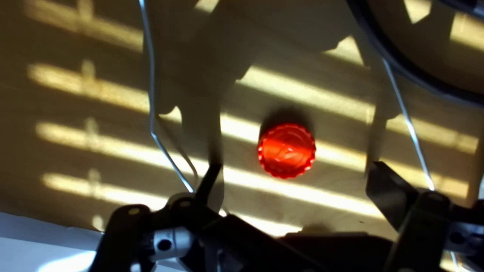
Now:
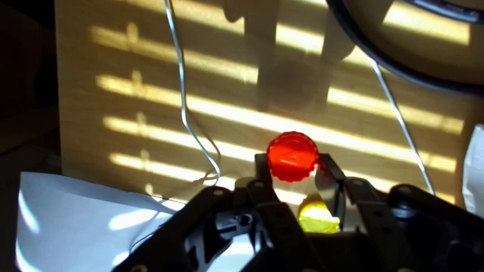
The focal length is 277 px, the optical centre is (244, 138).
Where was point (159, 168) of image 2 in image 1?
[113, 194]
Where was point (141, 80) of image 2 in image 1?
[94, 74]
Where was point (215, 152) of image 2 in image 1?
[191, 173]
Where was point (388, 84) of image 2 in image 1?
[402, 93]
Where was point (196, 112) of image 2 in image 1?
[168, 119]
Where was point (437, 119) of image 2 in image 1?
[451, 137]
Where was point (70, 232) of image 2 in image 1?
out of view
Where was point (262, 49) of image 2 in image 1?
[258, 42]
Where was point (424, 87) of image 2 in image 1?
[440, 98]
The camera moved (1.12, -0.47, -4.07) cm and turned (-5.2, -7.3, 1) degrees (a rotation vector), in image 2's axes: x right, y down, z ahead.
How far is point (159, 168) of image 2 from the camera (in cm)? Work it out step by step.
Same point in image 1: (113, 194)
Lens distortion: small
Corrected for the turn = (113, 194) rotated by (5.2, 7.3, -1) degrees = (156, 168)
Disparity in x = 156 − 159 = -3 px, too small to triangulate
Depth by eye ≈ 20.2 cm
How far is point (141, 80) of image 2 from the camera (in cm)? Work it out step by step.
Same point in image 1: (94, 74)
Lens distortion: small
Corrected for the turn = (94, 74) rotated by (5.2, 7.3, -1) degrees = (133, 54)
Disparity in y = 54 − 80 = -26 px
Pixels from centre = 54 − 138 = -84 px
Depth = (focal length × move down − pixels from centre × move ahead) / disparity = (277 × (-0.47) − (-84) × (-4.07)) / (-26) = (-130.19 − 341.88) / (-26) = -472.07 / (-26) = 18.2 cm
